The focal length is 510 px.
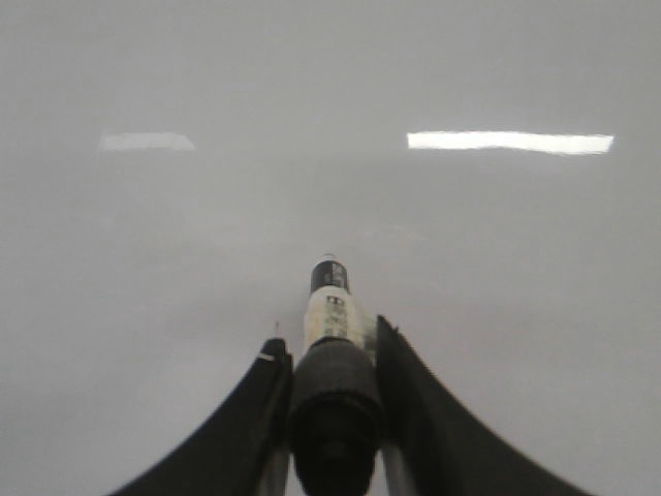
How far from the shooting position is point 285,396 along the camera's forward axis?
3.62 inches

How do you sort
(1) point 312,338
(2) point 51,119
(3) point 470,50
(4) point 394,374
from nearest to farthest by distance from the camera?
(4) point 394,374, (1) point 312,338, (3) point 470,50, (2) point 51,119

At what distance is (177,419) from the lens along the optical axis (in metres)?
0.290

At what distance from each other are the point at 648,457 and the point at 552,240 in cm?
11.0

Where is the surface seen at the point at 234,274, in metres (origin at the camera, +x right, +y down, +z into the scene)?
(-0.049, 0.020, 0.271)

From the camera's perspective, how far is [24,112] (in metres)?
0.286

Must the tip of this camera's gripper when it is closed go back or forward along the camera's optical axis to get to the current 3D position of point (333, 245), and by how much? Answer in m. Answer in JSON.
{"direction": "forward", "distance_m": 0.141}

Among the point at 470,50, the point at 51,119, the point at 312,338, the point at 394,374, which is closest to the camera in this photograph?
the point at 394,374

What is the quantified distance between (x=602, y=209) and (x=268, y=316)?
16.9cm

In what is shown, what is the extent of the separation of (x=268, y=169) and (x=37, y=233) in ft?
0.470

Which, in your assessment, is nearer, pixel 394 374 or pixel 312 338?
pixel 394 374

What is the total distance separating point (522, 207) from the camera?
23.6 cm

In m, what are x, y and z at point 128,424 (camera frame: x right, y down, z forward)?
(-0.115, 0.109, 0.298)

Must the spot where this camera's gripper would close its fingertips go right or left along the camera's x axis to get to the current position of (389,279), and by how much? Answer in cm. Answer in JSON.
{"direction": "right", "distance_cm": 2.8}

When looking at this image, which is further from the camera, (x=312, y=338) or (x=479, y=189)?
(x=479, y=189)

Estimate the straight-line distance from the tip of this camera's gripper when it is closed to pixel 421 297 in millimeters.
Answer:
142

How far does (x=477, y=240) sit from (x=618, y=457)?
0.120 m

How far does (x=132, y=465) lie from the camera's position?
30.1 centimetres

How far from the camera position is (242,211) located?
26.6 cm

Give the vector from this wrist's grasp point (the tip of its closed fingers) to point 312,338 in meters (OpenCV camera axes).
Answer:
(-0.007, -0.008, 0.004)

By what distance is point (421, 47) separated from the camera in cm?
23.9

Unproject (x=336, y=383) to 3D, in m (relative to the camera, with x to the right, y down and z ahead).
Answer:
(0.002, 0.027, 0.092)

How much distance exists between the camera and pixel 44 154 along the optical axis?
28.6 centimetres

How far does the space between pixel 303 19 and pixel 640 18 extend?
15.0 centimetres

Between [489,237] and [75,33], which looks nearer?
[489,237]

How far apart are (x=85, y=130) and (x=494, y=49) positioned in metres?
0.214

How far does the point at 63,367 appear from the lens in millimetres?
302
